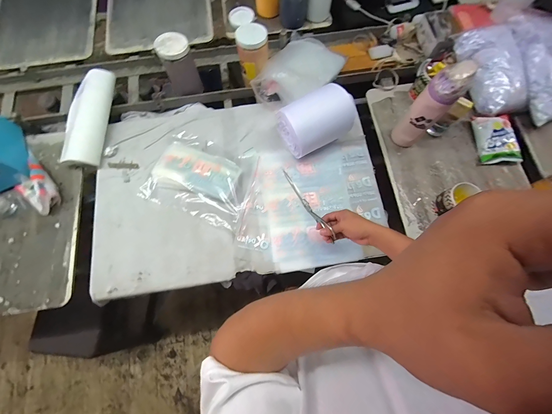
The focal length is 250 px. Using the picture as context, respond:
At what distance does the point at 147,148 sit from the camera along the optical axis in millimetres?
796

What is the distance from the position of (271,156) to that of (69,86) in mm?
798

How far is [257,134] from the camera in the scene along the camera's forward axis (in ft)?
2.649

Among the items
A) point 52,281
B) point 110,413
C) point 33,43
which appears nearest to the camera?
point 52,281

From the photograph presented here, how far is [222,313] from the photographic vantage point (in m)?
1.430

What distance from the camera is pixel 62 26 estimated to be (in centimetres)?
95.4

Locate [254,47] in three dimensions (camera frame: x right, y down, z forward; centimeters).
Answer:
(-6.4, -47.1, 73.2)

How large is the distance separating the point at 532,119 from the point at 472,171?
0.257m

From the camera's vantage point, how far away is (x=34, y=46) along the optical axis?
0.930 meters

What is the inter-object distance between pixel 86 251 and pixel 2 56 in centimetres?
85.4

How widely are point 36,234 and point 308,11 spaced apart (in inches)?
45.44

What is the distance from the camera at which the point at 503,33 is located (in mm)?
742

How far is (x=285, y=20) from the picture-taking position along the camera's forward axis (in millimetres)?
926

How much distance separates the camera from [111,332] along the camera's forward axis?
40.24 inches

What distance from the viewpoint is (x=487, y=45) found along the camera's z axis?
75.7cm

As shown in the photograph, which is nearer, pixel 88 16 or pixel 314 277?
pixel 314 277

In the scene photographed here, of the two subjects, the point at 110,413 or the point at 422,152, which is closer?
the point at 422,152

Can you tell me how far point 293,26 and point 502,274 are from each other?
1.094 m

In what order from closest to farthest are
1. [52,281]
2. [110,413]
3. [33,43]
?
[52,281] → [33,43] → [110,413]

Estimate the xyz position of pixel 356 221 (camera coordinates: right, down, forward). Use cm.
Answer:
(17.9, 3.3, 54.9)

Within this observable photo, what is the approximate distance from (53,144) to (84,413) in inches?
54.50

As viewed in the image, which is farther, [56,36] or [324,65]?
[56,36]

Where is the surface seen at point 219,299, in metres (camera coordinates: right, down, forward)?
(-0.325, 0.535, 1.433)
